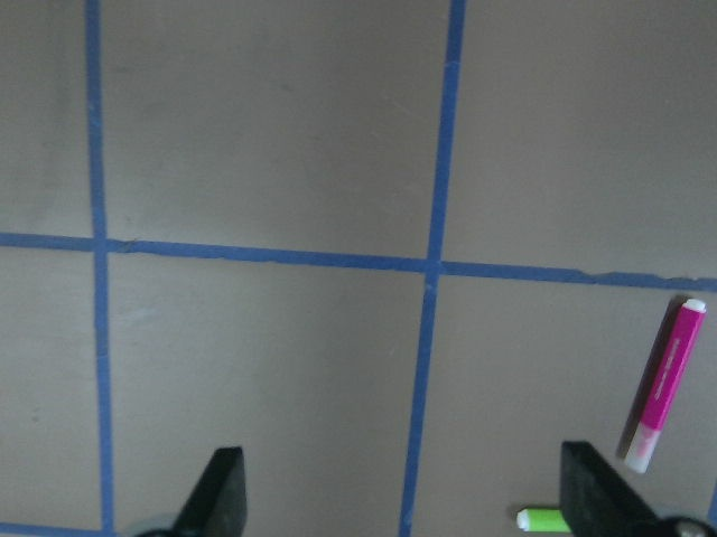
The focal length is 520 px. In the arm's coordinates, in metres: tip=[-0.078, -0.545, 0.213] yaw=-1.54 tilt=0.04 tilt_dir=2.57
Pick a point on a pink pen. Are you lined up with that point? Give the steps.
Pink pen: at (690, 316)
Where the gripper would land: (385, 304)
Error right in the image: about 0.212 m
Error up in the image: about -0.010 m
Image right, in the arm's axes = (cos(yaw), sin(yaw)) = (cos(-1.54), sin(-1.54)) = (0.031, -1.000)
Image up, in the arm's axes = (-sin(yaw), cos(yaw)) = (1.000, 0.031)
Move = error right * image right + error up * image up = 0.212 * (0.031, -1.000) + (-0.010) * (1.000, 0.031) = (-0.003, -0.212) m
Goal = tip + move = (-0.078, -0.545) + (-0.003, -0.212) = (-0.081, -0.757) m
Distance to move = sqrt((-0.003)^2 + (-0.212)^2) = 0.212 m
Lined up (within 0.02 m)? 0.212 >= 0.02, so no
